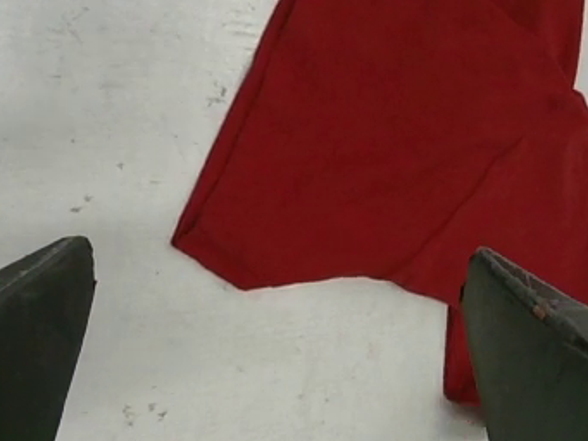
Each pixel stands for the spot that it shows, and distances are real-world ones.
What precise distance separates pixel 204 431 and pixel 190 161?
0.135 m

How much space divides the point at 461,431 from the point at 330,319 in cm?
15.4

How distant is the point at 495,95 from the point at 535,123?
33mm

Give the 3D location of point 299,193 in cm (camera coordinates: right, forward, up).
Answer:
(0.3, 34.5, 1.4)

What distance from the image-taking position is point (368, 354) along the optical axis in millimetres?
398

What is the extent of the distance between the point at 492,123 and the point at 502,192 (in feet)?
0.158

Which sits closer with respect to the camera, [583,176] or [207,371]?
[207,371]

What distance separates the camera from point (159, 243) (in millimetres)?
308

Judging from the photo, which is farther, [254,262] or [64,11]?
[254,262]

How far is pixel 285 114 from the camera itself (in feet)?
1.091

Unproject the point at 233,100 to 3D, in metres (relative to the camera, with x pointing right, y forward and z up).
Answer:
(-0.028, 0.318, 0.057)

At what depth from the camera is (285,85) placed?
1.081ft

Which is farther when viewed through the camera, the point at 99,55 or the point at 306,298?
the point at 306,298

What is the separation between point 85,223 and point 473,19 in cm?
22.2

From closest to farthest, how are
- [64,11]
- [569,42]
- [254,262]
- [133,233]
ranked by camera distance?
[64,11] → [133,233] → [254,262] → [569,42]

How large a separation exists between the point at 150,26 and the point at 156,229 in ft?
0.294

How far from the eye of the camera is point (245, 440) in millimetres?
357

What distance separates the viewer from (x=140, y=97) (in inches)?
11.45

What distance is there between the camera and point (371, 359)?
40.1 cm

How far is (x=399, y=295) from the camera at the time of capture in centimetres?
40.6

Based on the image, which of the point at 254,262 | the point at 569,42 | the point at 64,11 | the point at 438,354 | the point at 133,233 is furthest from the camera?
the point at 438,354

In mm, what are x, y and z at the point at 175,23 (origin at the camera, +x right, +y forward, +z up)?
(-52, 294, 87)

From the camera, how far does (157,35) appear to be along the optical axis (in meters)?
0.290
